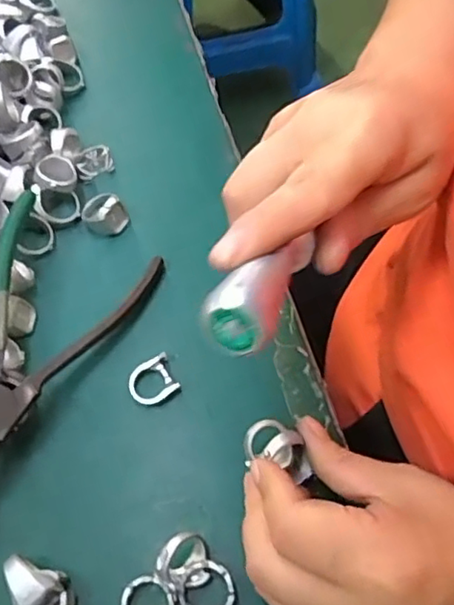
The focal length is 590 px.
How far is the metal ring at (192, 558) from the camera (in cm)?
25.5
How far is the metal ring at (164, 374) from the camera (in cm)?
30.5
